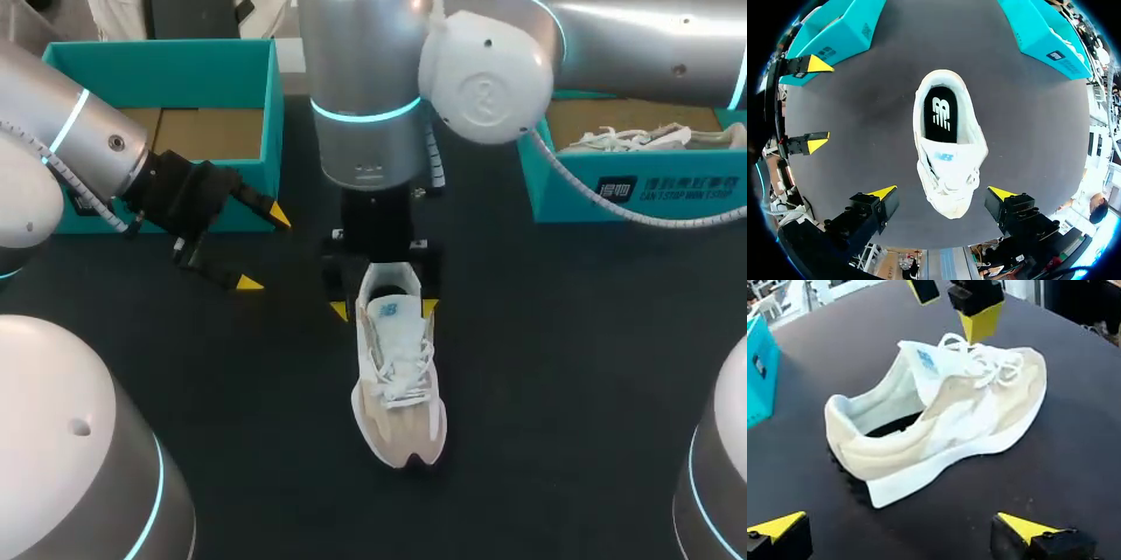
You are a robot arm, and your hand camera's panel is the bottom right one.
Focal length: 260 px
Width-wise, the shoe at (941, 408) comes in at 13.8 cm.
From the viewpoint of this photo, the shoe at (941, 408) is 22.5 cm away.
